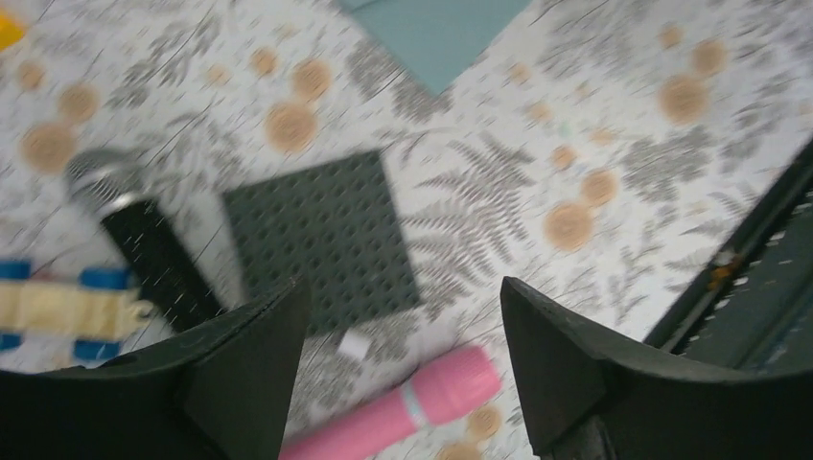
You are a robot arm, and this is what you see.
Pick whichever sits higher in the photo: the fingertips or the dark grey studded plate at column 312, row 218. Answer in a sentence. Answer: In the photo, the dark grey studded plate at column 312, row 218 appears higher than the fingertips.
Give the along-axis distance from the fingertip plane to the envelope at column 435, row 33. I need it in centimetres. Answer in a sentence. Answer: In the gripper's forward direction, the gap from the tips to the envelope at column 435, row 33 measures 25.4 cm.
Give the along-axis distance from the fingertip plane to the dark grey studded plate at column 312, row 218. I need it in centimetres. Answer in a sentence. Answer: In the gripper's forward direction, the gap from the tips to the dark grey studded plate at column 312, row 218 measures 13.1 cm.
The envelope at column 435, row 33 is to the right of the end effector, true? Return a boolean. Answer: true
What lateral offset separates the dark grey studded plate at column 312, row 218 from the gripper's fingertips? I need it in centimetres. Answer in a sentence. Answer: The lateral shift required before the jaws line up with the dark grey studded plate at column 312, row 218 is 7.2 cm left.
